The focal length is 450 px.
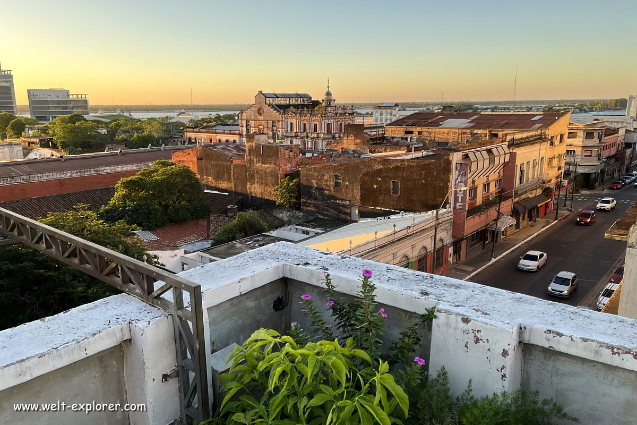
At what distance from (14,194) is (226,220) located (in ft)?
55.5

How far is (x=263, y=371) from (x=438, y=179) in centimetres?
2226

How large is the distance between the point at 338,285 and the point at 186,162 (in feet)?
112

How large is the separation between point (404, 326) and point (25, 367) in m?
2.43

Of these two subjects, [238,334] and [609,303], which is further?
[609,303]

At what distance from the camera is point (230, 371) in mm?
2818

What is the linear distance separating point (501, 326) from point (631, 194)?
54483 millimetres

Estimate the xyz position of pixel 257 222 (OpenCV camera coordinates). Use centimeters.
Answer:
(-334, 54, 2484)

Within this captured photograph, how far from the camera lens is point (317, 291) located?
390cm

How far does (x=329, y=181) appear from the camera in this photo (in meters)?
26.8

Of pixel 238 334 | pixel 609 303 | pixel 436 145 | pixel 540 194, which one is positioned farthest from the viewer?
pixel 436 145

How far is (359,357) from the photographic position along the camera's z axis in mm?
2959

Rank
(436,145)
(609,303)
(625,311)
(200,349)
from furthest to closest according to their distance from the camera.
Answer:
(436,145) → (609,303) → (625,311) → (200,349)

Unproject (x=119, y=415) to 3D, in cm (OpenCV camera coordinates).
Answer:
(-134, 136, 305)

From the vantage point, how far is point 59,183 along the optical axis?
35.7 m

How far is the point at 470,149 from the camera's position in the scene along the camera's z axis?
2644 centimetres

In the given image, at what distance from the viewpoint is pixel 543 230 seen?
33500 millimetres

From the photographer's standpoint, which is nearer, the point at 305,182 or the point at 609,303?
the point at 609,303

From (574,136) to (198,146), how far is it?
41.1 m

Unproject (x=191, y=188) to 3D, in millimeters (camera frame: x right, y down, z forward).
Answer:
(-8318, -1580, 29625)

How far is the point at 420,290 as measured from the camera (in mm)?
3428

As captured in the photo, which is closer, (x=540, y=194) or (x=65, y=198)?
(x=65, y=198)

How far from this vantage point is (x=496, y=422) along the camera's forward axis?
2.63m
